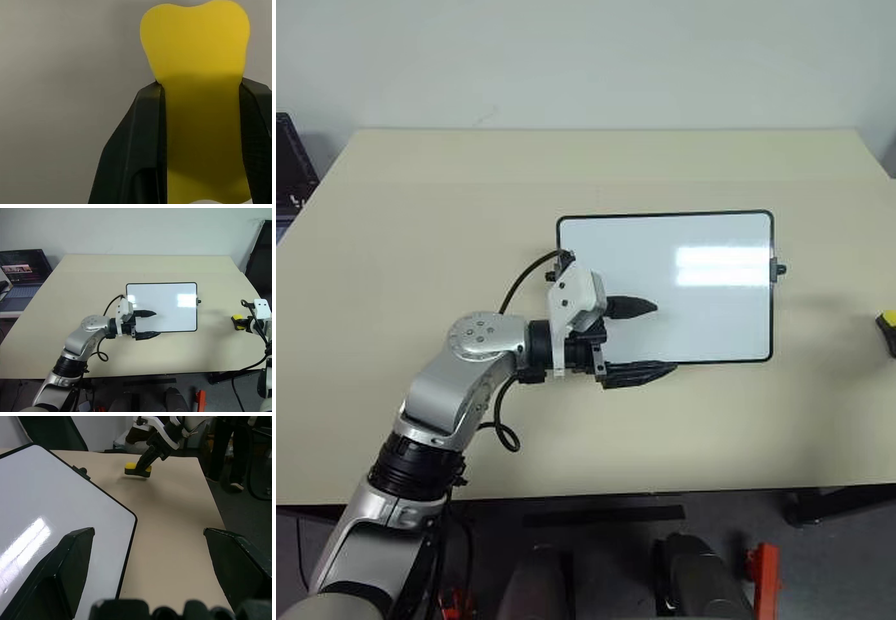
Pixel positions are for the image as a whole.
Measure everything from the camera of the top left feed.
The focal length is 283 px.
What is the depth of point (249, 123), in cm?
8.0
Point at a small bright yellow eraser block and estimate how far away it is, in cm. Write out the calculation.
Pixel: (196, 100)
Edge pixels: (194, 6), (201, 199)
Size in pixels = √((201 - 194)² + (199 - 6)²) = 193 px
Physical size ≈ 6.1 cm
Depth = focal length × physical size / size in pixels = 283 × 6.1 / 193 = 8.9 cm
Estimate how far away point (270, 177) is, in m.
0.066
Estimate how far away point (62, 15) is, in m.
0.126
